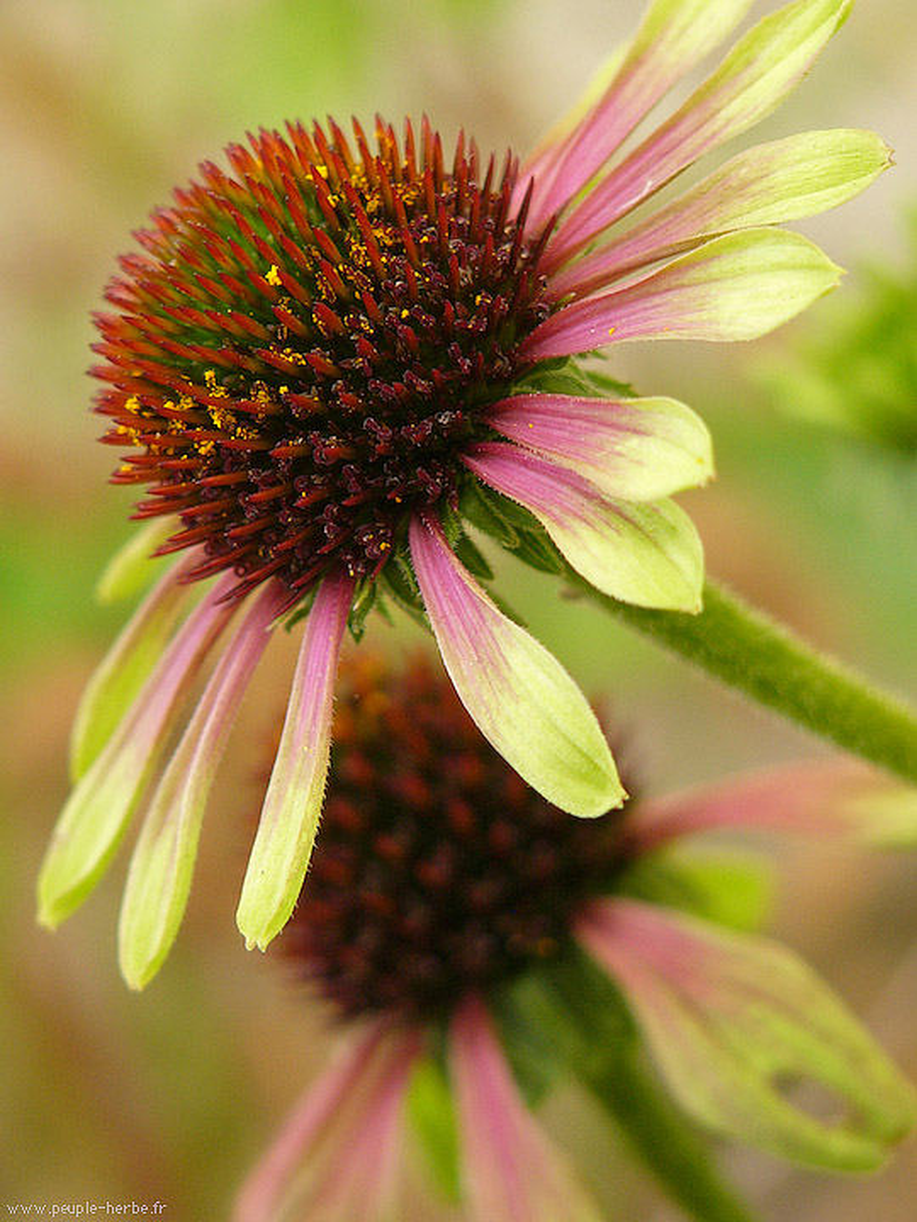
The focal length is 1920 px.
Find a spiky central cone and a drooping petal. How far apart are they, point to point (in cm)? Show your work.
Spiky central cone: at (315, 347), depth ~ 13.4 cm
Drooping petal: at (187, 801), depth ~ 13.2 cm
Gap in the image plane ~ 3.3 cm
Depth gap = 13.4 - 13.2 = 0.2 cm
Distance = sqrt(gap in the image plane**2 + depth gap**2) = sqrt(3.3**2 + 0.2**2) = 3.3 cm
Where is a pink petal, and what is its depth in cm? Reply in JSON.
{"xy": [298, 774], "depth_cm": 12.5}
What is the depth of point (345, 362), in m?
0.131
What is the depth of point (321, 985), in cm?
17.0
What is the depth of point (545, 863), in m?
0.161
